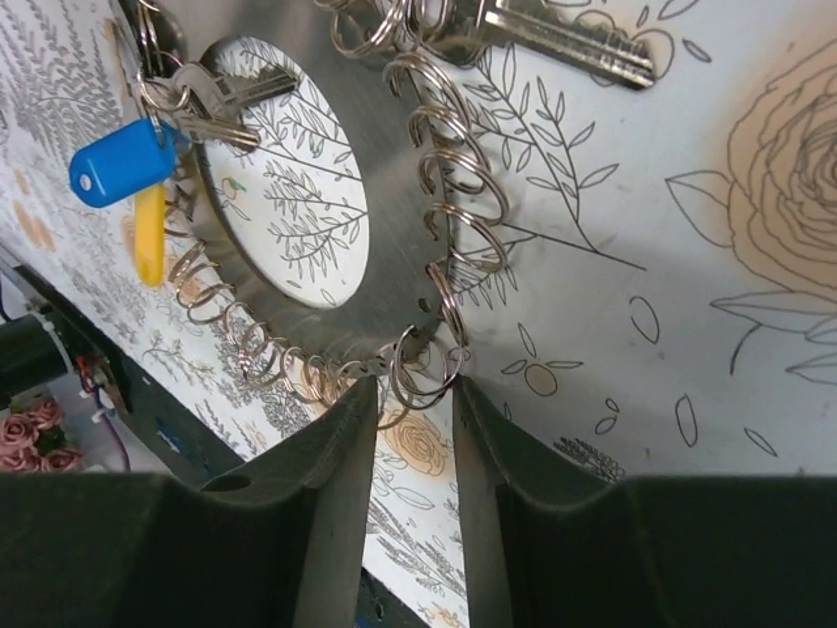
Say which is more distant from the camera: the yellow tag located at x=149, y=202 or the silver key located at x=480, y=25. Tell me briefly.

The yellow tag is the more distant one.

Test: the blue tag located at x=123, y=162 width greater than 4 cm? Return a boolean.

False

